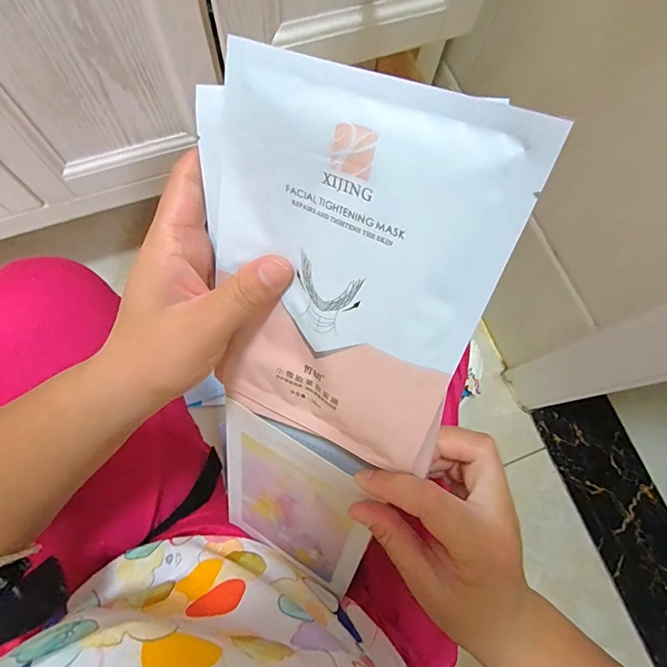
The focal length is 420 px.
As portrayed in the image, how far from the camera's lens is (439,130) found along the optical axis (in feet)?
0.45

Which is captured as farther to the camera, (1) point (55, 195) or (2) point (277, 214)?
(1) point (55, 195)

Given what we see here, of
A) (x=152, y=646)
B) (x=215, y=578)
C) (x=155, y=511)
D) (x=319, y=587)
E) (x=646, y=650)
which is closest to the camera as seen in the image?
(x=152, y=646)

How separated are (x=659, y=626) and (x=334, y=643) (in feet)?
2.77

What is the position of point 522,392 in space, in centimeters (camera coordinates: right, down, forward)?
(35.6, 11.2, 79.1)

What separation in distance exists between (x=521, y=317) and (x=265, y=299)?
74.9 cm

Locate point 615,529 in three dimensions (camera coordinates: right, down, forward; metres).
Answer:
(0.528, 0.368, 0.785)

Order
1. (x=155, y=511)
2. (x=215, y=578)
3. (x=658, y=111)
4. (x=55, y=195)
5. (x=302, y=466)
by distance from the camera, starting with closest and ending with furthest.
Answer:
1. (x=302, y=466)
2. (x=215, y=578)
3. (x=155, y=511)
4. (x=658, y=111)
5. (x=55, y=195)

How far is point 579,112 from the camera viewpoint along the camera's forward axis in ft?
1.70

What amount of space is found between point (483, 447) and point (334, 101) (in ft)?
0.56

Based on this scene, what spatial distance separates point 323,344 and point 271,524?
198 millimetres

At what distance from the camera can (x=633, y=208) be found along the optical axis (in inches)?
18.74

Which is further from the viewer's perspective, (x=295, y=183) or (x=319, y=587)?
(x=319, y=587)

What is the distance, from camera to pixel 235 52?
16.1 cm

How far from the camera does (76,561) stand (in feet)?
1.10

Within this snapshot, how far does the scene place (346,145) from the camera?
153 mm

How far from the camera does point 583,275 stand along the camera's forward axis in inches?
22.45

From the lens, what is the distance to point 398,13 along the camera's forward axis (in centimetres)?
43.8

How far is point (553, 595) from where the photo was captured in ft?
2.43

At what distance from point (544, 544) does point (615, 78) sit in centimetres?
73.7

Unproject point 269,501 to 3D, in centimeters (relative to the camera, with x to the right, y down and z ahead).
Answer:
(-4.8, 12.5, 31.1)

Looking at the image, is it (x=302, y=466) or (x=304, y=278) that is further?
(x=302, y=466)

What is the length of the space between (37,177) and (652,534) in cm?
118.7
